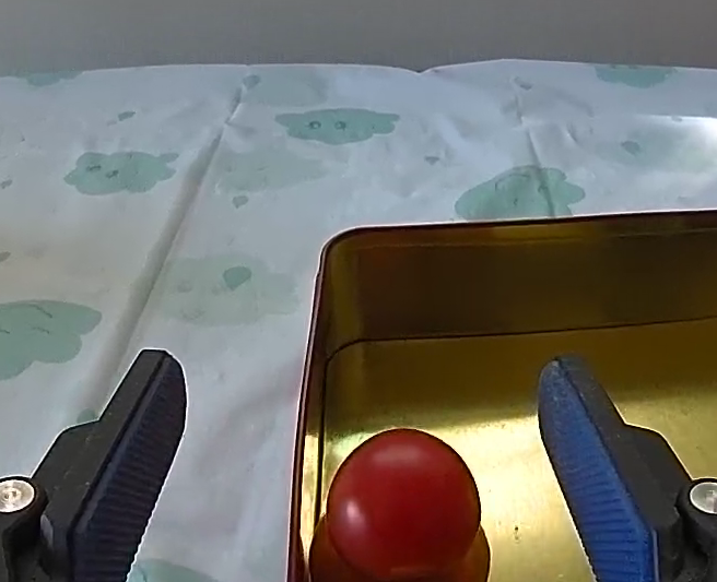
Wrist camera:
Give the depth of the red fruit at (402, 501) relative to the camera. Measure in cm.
Approximately 12.3 cm.

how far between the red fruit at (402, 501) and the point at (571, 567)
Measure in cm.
About 7.4 cm, straight-line.

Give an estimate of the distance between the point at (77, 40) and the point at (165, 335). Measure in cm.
Around 45.3 cm.

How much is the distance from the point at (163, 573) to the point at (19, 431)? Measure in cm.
7.6 cm or so.

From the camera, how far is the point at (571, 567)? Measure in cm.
Around 16.5 cm.

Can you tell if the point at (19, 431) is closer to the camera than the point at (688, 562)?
No.

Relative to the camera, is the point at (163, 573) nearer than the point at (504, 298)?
Yes.

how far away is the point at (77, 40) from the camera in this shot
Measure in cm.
Depth: 56.5 cm.

